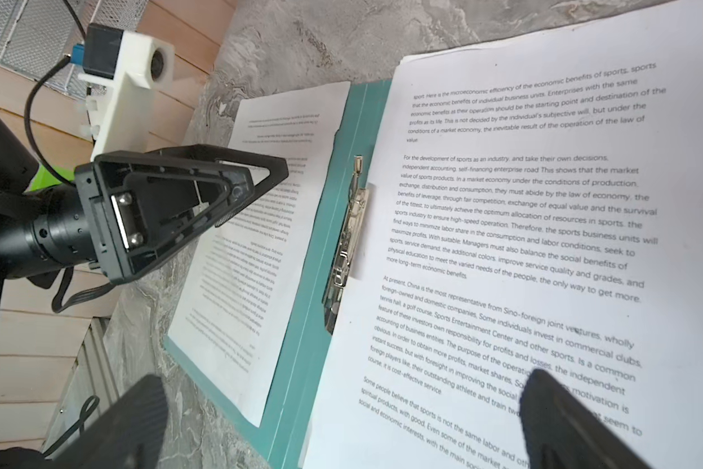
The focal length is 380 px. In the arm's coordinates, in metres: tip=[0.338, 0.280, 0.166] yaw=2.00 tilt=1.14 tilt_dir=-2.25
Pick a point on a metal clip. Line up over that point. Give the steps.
Metal clip: pixel (359, 195)
Going straight down, the gripper lands at: (531, 391)
Gap right in the picture ~ -0.102 m
Gap up in the picture ~ 0.133 m
Picture right, in the arm's axes = (cos(yaw), sin(yaw)) = (cos(2.00), sin(2.00)) = (-0.416, 0.909)
Picture up, in the arm's axes = (-sin(yaw), cos(yaw)) = (-0.909, -0.416)
Move = gap right * picture right + gap up * picture up = -0.102 * (-0.416, 0.909) + 0.133 * (-0.909, -0.416) = (-0.078, -0.148) m
Goal = tip + move = (0.338, 0.280) + (-0.078, -0.148) = (0.260, 0.132) m
Distance to move = sqrt((-0.078)**2 + (-0.148)**2) = 0.167 m
Lined up before moving (within 0.02 m)? 0.167 >= 0.02, so no
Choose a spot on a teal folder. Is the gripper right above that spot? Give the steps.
Teal folder: pixel (277, 440)
Going straight down, the gripper lands at: (531, 391)
Gap right in the picture ~ -0.198 m
Gap up in the picture ~ -0.031 m
Picture right, in the arm's axes = (cos(yaw), sin(yaw)) = (cos(2.00), sin(2.00)) = (-0.416, 0.909)
Picture up, in the arm's axes = (-sin(yaw), cos(yaw)) = (-0.909, -0.416)
Move = gap right * picture right + gap up * picture up = -0.198 * (-0.416, 0.909) + (-0.031) * (-0.909, -0.416) = (0.111, -0.167) m
Goal = tip + move = (0.338, 0.280) + (0.111, -0.167) = (0.449, 0.113) m
Distance to move = sqrt(0.111**2 + (-0.167)**2) = 0.201 m
Lined up (within 0.02 m)? 0.201 >= 0.02, so no
